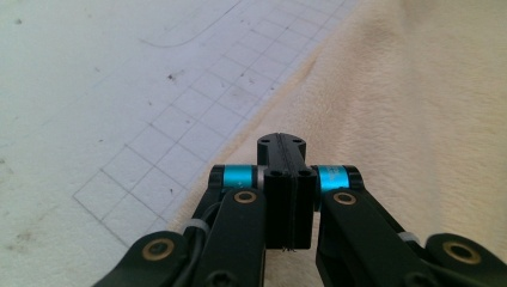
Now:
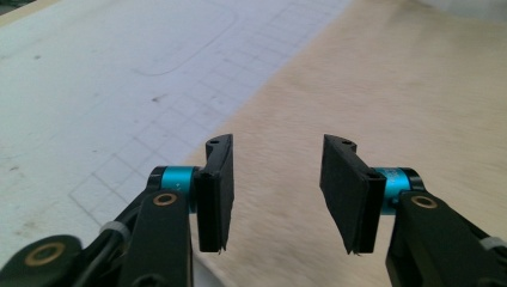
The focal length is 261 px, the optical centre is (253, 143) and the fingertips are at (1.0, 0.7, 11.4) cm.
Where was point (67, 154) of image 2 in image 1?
[66, 145]
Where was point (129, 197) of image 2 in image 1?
[150, 200]
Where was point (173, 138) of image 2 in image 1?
[199, 125]
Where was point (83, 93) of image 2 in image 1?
[80, 68]
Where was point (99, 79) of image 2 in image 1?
[100, 51]
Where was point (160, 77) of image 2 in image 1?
[175, 49]
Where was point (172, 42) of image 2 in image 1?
[185, 7]
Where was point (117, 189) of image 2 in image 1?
[134, 190]
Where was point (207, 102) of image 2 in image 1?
[235, 81]
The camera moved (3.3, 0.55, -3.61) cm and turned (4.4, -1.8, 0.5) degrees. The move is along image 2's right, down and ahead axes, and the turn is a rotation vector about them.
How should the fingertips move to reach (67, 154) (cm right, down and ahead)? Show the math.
Match in image 1: (66, 145)
Lens distortion: small
With the camera's turn undone = (66, 145) rotated by (-4.4, 1.8, -0.5) degrees = (78, 166)
Disparity in y = 166 - 154 = 12 px
Pixels from centre = 166 - 143 = 23 px
Depth = (focal length * move down - pixels from centre * move ahead) / disparity = (261 * 0.55 - 23 * (-3.61)) / 12 = (143.55 - (-83.03)) / 12 = 226.58 / 12 = 18.9 cm
Right of the camera ~ -13.7 cm
Down from the camera ~ 0.8 cm
From the fingertips = (right, down, depth) - fingertips = (-13.7, 0.8, 18.9) - (1.0, 0.7, 11.4) = (-14.7, 0.1, 7.5) cm
Between the fingers? no
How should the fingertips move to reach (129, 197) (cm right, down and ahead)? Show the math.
Match in image 1: (150, 200)
Lens distortion: small
With the camera's turn undone = (150, 200) rotated by (-4.4, 1.8, -0.5) degrees = (158, 221)
Disparity in x = 158 - 129 = 29 px
Pixels from centre = 158 - 253 = -95 px
Depth = (focal length * move right - pixels from centre * move ahead) / disparity = (261 * 3.3 - (-95) * (-3.61)) / 29 = (861.3 - 342.95) / 29 = 518.35 / 29 = 17.9 cm
Right of the camera = (x - centre x) * depth / focal length = (129 - 253) * 17.9 / 261 = -8.5 cm
Down from the camera = (y - centre y) * depth / focal length = (197 - 143) * 17.9 / 261 = 3.7 cm
From the fingertips = (right, down, depth) - fingertips = (-8.5, 3.7, 17.9) - (1.0, 0.7, 11.4) = (-9.5, 3.0, 6.5) cm
Between the fingers? no
